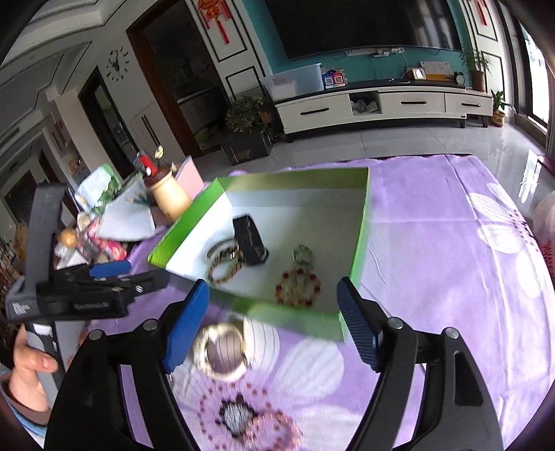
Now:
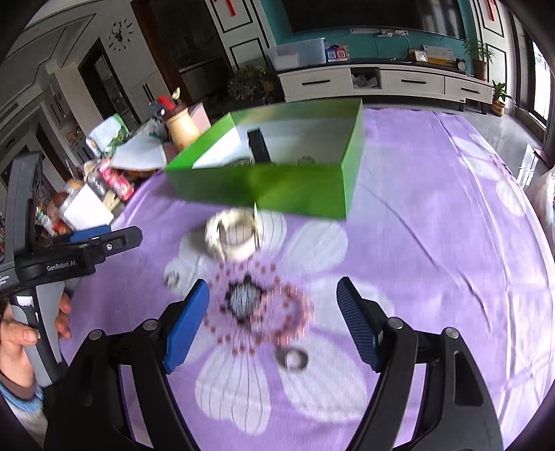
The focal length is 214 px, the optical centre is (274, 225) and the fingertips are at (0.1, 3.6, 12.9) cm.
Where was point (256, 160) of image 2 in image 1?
[244, 257]
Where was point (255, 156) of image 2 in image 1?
[243, 252]
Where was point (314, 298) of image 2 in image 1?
[304, 425]
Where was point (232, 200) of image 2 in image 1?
[220, 303]
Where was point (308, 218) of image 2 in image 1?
[303, 336]
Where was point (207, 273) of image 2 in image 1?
[200, 383]
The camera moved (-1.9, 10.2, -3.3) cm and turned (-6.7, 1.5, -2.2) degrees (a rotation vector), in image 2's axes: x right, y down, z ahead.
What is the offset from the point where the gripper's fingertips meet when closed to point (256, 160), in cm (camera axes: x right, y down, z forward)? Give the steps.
Same point in image 1: (244, 257)
Lens distortion: small
Corrected for the turn = (244, 257) rotated by (6.7, -1.5, 2.2) degrees = (238, 231)
Disparity in y = 231 - 160 = 71 px
Pixels from centre = 231 - 225 = 6 px
Depth = (focal length * move down - pixels from centre * move ahead) / disparity = (214 * 10.2 - 6 * (-3.3)) / 71 = (2182.8 - (-19.8)) / 71 = 2202.6 / 71 = 31.0 cm
Right of the camera ~ -2.7 cm
Down from the camera ~ -9.8 cm
Offset = (right, down, depth) - fingertips = (-2.7, -9.8, 31.0) - (0.1, 3.6, 12.9) = (-2.8, -13.4, 18.1) cm
Between the fingers? no
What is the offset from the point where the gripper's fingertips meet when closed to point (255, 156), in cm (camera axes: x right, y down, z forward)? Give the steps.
Same point in image 1: (243, 252)
Lens distortion: small
Corrected for the turn = (243, 252) rotated by (6.7, -1.5, 2.2) degrees = (237, 226)
Disparity in y = 226 - 156 = 70 px
Pixels from centre = 226 - 225 = 1 px
Depth = (focal length * move down - pixels from centre * move ahead) / disparity = (214 * 10.2 - 1 * (-3.3)) / 70 = (2182.8 - (-3.3)) / 70 = 2186.1 / 70 = 31.2 cm
Right of the camera ~ -2.8 cm
Down from the camera ~ -10.5 cm
Offset = (right, down, depth) - fingertips = (-2.8, -10.5, 31.2) - (0.1, 3.6, 12.9) = (-2.9, -14.1, 18.3) cm
Between the fingers? no
